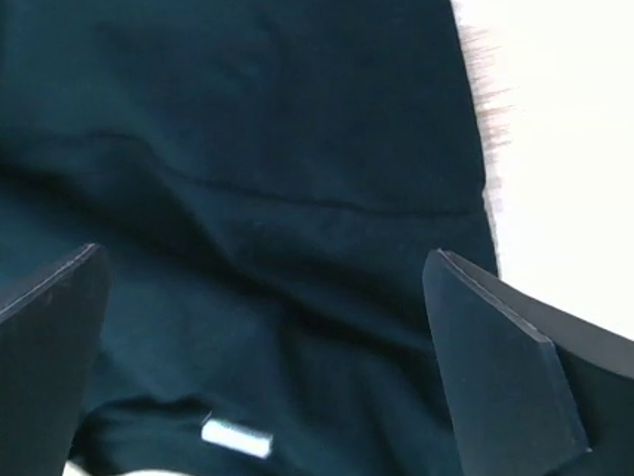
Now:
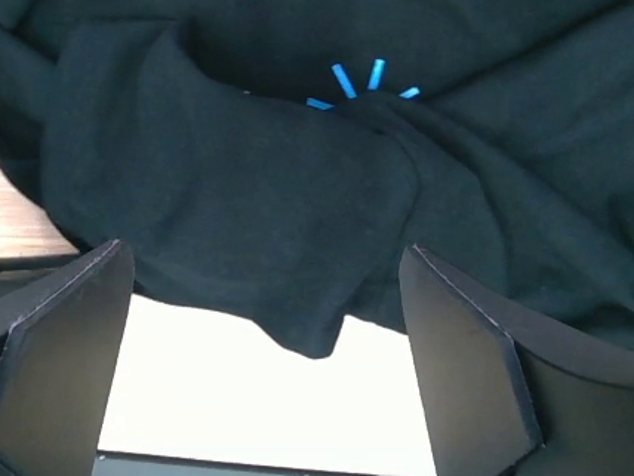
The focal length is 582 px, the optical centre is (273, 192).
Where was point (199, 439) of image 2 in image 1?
out of view
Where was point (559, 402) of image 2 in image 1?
on the gripper
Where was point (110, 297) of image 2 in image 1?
on the gripper
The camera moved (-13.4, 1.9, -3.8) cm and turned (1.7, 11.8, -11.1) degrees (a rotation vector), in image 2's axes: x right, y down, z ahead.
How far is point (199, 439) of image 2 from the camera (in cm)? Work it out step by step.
Match in image 1: out of view, so can't triangulate
Estimated depth ~ 32.8 cm
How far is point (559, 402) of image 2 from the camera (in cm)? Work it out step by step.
Match in image 1: it moves with the camera, so can't triangulate
Estimated depth ~ 6.9 cm
